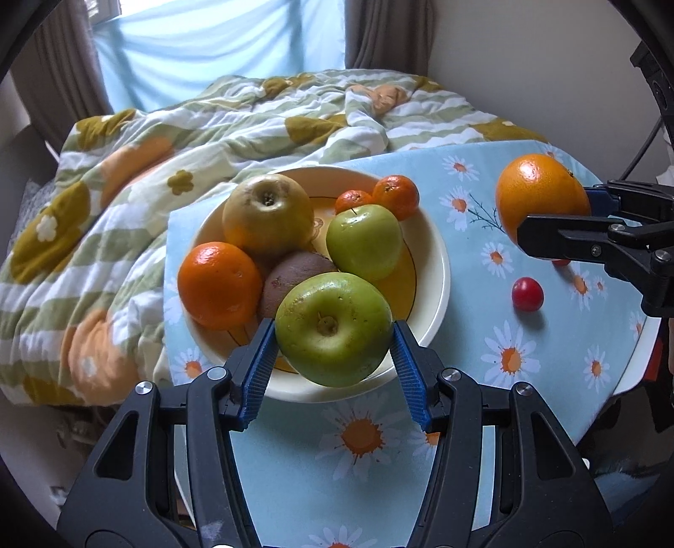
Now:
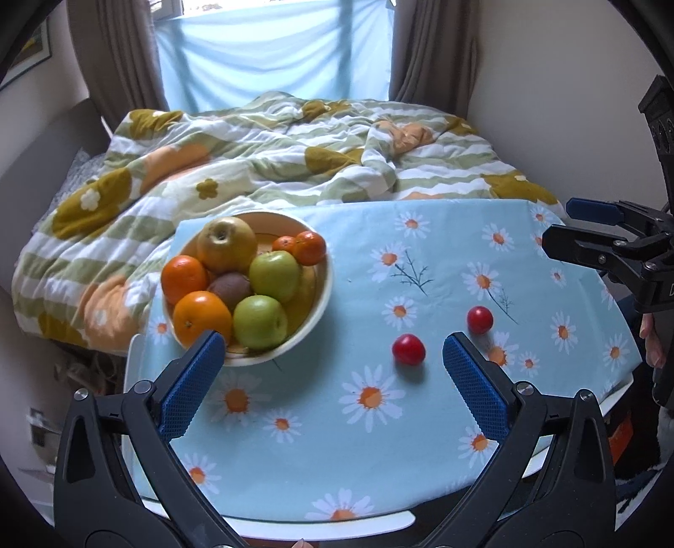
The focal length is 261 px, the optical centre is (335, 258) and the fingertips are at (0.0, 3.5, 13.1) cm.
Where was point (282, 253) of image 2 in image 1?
[370, 208]
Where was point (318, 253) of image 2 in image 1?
[412, 202]
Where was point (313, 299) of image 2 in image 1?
[416, 267]
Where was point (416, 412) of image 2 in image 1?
[548, 359]
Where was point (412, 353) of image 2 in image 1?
[533, 297]
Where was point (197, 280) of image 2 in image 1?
[247, 276]
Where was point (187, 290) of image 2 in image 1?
[233, 297]
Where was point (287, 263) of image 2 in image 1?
[386, 218]
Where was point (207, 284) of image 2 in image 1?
[263, 278]
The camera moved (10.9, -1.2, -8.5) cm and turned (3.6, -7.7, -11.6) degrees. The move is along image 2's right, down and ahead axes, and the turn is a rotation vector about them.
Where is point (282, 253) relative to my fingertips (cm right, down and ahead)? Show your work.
Same point in image 1: (370, 208)
Lens distortion: small
Corrected for the turn = (370, 208) rotated by (-3.6, 7.7, 11.6) degrees = (414, 235)
Shift in x = 414 - 282 = 132 px
Pixels from centre = 414 - 335 = 79 px
Depth = (focal length × move right - pixels from centre × move ahead) / shift = (261 × 10.9 - 79 × (-8.5)) / 132 = (2844.9 - (-671.5)) / 132 = 3516.4 / 132 = 26.6 cm
Right of the camera = (x - centre x) × depth / focal length = (282 - 335) × 26.6 / 261 = -5.4 cm
Down from the camera = (y - centre y) × depth / focal length = (253 - 258) × 26.6 / 261 = -0.5 cm
From the fingertips = (right, down, depth) - fingertips = (-5.4, -0.5, 26.6) - (0.0, 3.5, 13.1) = (-5.4, -4.0, 13.5) cm
Is that point where the fingertips would close? no
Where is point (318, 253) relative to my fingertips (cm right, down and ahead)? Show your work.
Same point in image 1: (412, 202)
Lens distortion: small
Corrected for the turn = (412, 202) rotated by (-3.6, 7.7, 11.6) degrees = (459, 237)
Shift in x = 459 - 318 = 141 px
Pixels from centre = 459 - 335 = 124 px
Depth = (focal length × move right - pixels from centre × move ahead) / shift = (261 × 10.9 - 124 × (-8.5)) / 141 = (2844.9 - (-1054)) / 141 = 3898.9 / 141 = 27.7 cm
Right of the camera = (x - centre x) × depth / focal length = (318 - 335) × 27.7 / 261 = -1.8 cm
Down from the camera = (y - centre y) × depth / focal length = (253 - 258) × 27.7 / 261 = -0.5 cm
From the fingertips = (right, down, depth) - fingertips = (-1.8, -0.5, 27.7) - (0.0, 3.5, 13.1) = (-1.8, -4.0, 14.6) cm
Is that point where the fingertips would close? no
